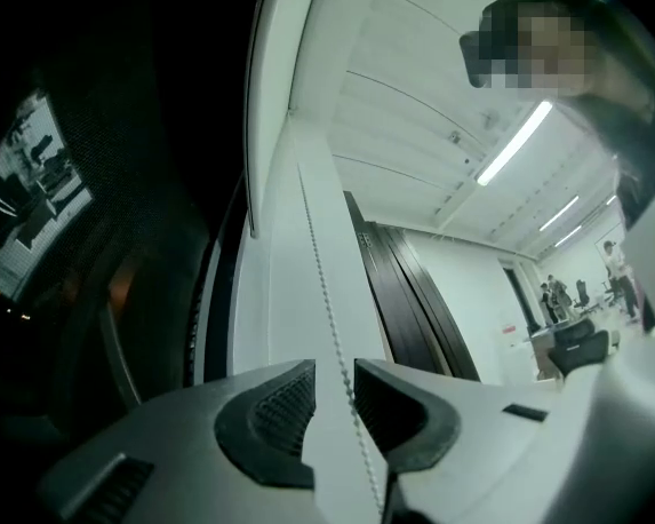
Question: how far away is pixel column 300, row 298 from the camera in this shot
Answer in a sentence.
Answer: The estimated depth of pixel column 300, row 298 from the camera is 28.6 centimetres.

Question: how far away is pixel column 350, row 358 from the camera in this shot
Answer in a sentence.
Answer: The estimated depth of pixel column 350, row 358 from the camera is 24.8 centimetres.

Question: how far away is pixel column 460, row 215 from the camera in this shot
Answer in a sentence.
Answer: The estimated depth of pixel column 460, row 215 from the camera is 219.2 centimetres.

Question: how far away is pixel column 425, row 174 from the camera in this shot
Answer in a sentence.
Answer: The estimated depth of pixel column 425, row 174 from the camera is 162.8 centimetres.

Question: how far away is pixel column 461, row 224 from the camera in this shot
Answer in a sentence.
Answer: The estimated depth of pixel column 461, row 224 from the camera is 239.3 centimetres.

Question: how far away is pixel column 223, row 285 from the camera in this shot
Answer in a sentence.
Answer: The estimated depth of pixel column 223, row 285 from the camera is 23.7 centimetres.

